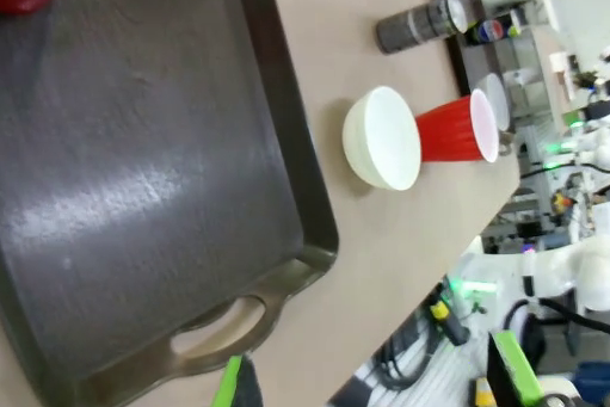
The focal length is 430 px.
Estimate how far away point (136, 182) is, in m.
0.273
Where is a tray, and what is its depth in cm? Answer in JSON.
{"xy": [151, 192], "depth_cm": 28.1}
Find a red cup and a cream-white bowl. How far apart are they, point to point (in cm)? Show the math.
Red cup: pixel (457, 131), depth: about 50.8 cm
Cream-white bowl: pixel (381, 135), depth: about 44.6 cm
Difference in the image plane: about 10.0 cm
Depth difference = 50.8 - 44.6 = 6.2 cm
Distance = sqrt(difference in the image plane^2 + depth difference^2) = sqrt(10.0^2 + 6.2^2) = 11.8 cm
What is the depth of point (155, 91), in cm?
28.9
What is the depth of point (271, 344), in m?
0.359
